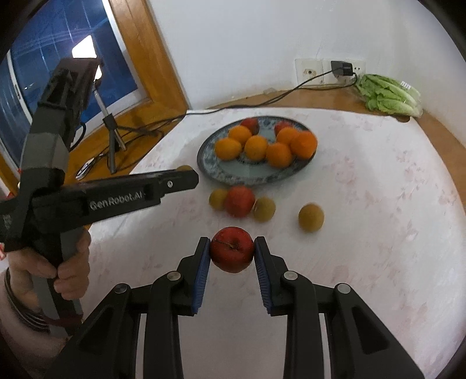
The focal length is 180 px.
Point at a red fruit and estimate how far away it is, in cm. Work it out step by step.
Position in the image: (232, 246)
Opposite edges: (212, 239), (252, 259)
Size in the image = √((252 - 212)² + (259 - 239)²) = 45 px
Actual size ≈ 2.8 cm
Depth = focal length · actual size / size in the image = 180 · 2.8 / 45 = 11.2 cm
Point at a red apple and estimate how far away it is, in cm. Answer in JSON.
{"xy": [251, 124], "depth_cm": 27.0}
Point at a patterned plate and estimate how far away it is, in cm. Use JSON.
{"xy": [245, 171], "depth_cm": 23.6}
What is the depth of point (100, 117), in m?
0.50
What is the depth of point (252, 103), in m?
0.42
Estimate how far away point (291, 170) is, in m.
0.21
